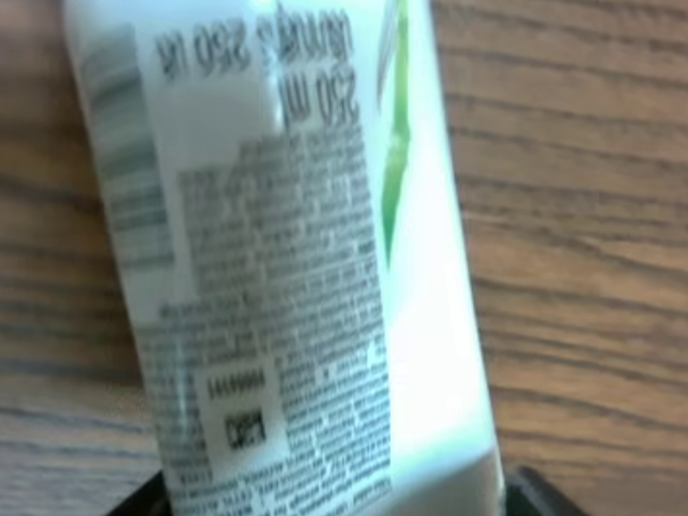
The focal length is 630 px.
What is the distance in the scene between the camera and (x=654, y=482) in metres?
0.154

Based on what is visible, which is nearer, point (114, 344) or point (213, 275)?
point (213, 275)

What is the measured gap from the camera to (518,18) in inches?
4.99

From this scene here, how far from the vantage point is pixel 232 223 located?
0.068 meters

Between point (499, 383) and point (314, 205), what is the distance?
0.083 m

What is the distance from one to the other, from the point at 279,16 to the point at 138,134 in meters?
0.020

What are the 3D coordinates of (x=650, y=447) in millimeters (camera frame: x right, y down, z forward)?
(75, 47, 152)

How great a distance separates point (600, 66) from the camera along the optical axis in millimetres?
133

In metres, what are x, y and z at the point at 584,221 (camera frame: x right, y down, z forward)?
(0.053, -0.008, 0.138)

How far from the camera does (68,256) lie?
113 mm

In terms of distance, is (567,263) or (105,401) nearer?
(105,401)

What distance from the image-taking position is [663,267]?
14.5 centimetres

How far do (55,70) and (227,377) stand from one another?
70 mm

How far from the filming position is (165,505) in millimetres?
78

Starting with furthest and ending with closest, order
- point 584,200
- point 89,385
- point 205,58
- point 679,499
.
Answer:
point 679,499, point 584,200, point 89,385, point 205,58

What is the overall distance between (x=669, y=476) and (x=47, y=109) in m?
0.162

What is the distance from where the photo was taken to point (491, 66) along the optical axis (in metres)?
0.127

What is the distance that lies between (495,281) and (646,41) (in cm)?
6.1

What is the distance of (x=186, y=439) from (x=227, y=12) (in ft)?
0.153

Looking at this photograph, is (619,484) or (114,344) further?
(619,484)

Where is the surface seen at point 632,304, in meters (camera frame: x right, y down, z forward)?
(0.067, 0.011, 0.144)

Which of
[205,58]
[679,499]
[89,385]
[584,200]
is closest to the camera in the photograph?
[205,58]

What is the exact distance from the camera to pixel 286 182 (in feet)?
0.232
